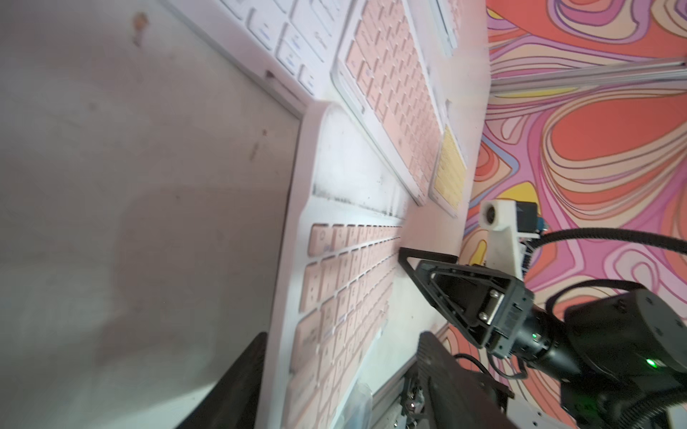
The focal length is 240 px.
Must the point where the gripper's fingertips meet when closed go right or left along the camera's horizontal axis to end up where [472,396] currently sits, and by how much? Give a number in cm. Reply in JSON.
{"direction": "right", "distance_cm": 3.4}

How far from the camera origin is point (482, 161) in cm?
77.0

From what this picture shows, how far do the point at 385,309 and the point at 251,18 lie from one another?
0.267m

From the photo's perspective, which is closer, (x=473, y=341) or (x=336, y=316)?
(x=336, y=316)

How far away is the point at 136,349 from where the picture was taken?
0.092 metres

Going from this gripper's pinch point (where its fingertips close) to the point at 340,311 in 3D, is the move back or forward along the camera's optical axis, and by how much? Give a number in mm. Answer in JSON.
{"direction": "forward", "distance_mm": 29}

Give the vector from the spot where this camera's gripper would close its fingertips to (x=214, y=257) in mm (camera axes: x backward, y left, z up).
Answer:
(-17, 60, 30)

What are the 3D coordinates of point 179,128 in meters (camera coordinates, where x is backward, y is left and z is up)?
(-0.093, 0.064, 0.030)

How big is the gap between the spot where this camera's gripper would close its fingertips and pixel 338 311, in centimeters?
2.6

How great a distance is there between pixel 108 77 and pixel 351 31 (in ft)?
0.469

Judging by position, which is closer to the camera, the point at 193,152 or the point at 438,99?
the point at 193,152

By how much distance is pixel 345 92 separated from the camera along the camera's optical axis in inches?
6.66

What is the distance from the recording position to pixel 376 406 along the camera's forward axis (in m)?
0.318

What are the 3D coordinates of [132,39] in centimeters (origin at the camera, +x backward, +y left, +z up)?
(-7.8, 6.9, 5.3)

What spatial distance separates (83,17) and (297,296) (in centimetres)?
9.9

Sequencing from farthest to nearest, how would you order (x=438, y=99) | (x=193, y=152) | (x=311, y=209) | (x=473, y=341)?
(x=438, y=99) → (x=473, y=341) → (x=193, y=152) → (x=311, y=209)

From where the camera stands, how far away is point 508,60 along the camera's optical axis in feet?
2.237

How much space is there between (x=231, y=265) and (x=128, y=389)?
0.055 m

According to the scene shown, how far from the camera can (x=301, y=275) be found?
0.075 metres

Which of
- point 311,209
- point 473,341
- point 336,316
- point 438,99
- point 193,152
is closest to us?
point 311,209

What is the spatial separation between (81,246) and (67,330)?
0.026 m

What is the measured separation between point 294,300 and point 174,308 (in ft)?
0.211

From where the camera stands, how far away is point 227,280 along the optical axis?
0.119 m

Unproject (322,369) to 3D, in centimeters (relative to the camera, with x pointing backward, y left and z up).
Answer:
(-10.9, 1.0, -6.7)

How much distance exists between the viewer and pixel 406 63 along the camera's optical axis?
243mm

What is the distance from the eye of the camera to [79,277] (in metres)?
0.077

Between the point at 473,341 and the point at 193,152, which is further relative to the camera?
the point at 473,341
